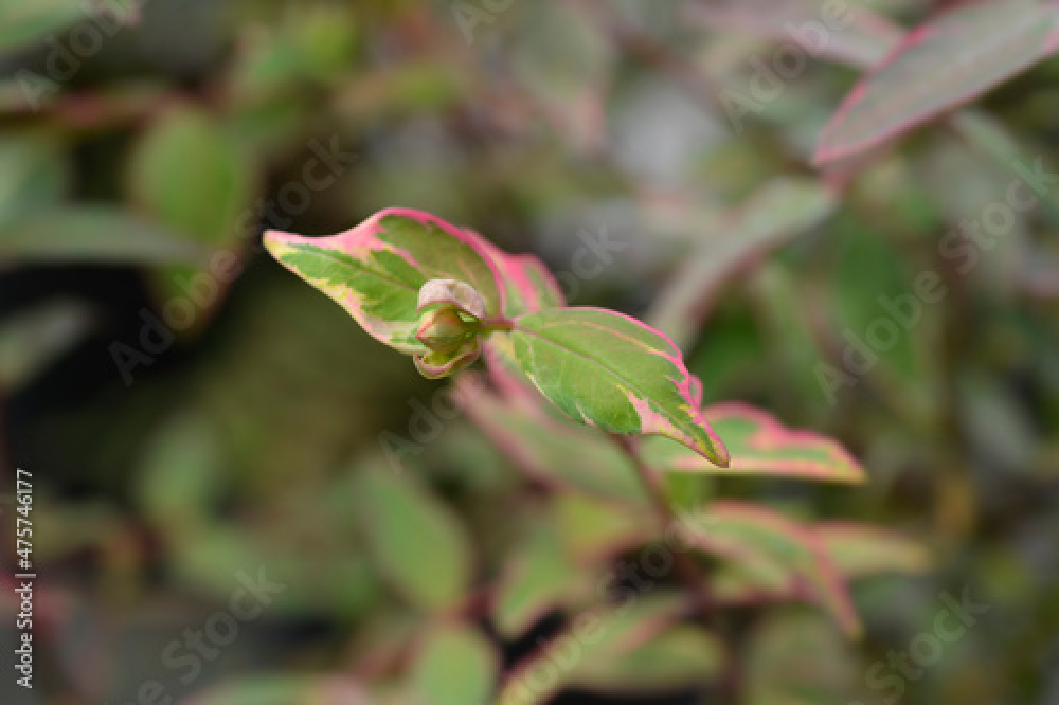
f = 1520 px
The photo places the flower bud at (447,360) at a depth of 8 inches.
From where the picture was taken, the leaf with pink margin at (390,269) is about 9 inches away.
